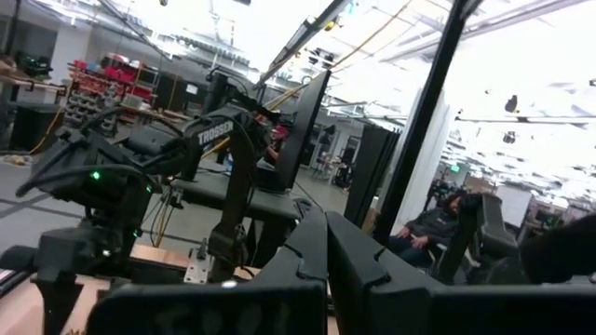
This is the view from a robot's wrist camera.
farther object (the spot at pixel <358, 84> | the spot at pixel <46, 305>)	the spot at pixel <358, 84>
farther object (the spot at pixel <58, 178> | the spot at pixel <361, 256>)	the spot at pixel <58, 178>
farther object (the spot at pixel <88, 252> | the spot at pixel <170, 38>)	the spot at pixel <170, 38>
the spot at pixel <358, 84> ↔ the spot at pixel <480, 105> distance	178.6 cm
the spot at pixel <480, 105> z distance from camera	423.4 cm
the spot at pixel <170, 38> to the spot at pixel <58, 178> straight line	511.8 cm
